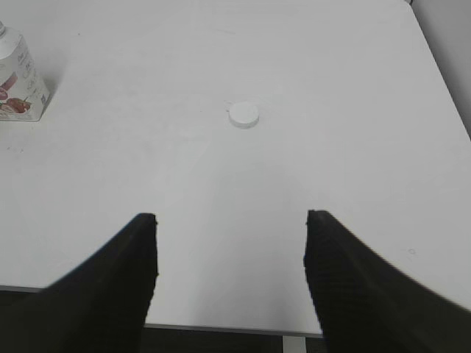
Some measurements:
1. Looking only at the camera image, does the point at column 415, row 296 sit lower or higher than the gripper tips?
lower
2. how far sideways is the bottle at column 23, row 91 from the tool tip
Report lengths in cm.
left: 23 cm
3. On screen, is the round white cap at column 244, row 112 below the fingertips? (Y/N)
N
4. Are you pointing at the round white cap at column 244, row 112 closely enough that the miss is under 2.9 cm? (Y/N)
N
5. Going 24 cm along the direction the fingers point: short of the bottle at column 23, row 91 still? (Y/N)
Y
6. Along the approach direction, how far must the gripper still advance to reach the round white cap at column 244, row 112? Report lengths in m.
around 0.36 m
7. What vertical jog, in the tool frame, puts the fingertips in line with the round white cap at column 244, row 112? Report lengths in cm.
down: 6 cm
